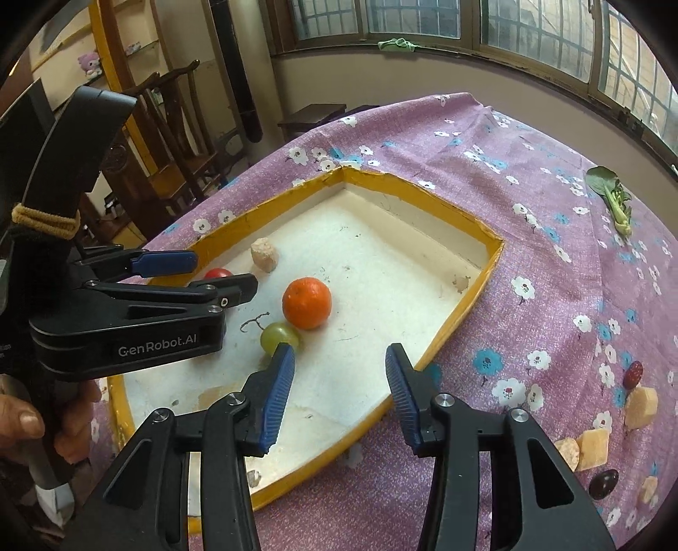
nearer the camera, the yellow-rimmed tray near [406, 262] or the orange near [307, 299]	The orange
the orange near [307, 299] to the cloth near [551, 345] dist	19.3 centimetres
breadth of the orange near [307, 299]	3.4 centimetres
